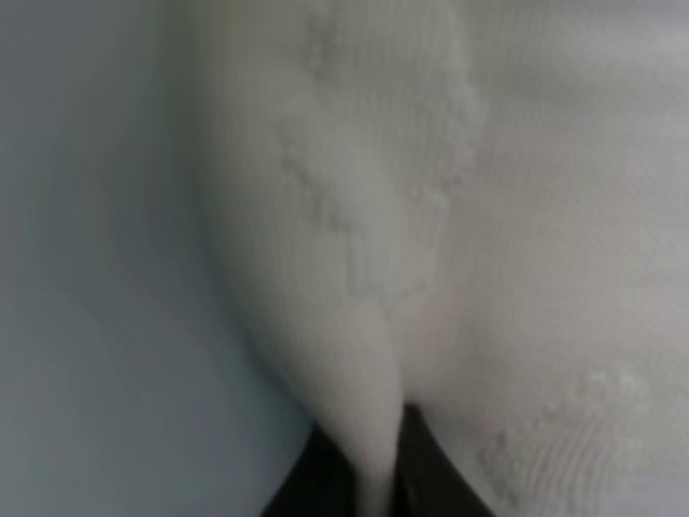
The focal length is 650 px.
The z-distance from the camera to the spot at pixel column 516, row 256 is 9.7 cm.
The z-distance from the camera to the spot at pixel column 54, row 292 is 11.1 cm.
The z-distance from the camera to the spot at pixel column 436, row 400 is 10.5 cm.
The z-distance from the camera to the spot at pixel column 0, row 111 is 10.0 cm.
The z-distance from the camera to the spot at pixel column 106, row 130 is 10.0 cm.
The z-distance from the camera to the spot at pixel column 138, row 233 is 10.5 cm.
